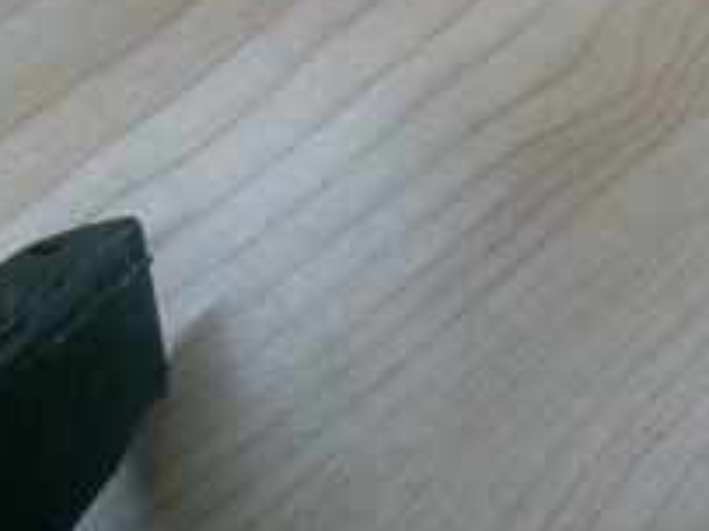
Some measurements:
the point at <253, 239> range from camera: 10.4 cm
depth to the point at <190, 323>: 10.0 cm
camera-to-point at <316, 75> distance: 11.3 cm
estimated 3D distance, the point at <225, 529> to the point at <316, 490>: 1.1 cm
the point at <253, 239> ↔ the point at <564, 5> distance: 5.9 cm
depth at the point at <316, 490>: 9.0 cm
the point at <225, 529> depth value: 9.0 cm
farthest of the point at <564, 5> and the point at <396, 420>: the point at <564, 5>
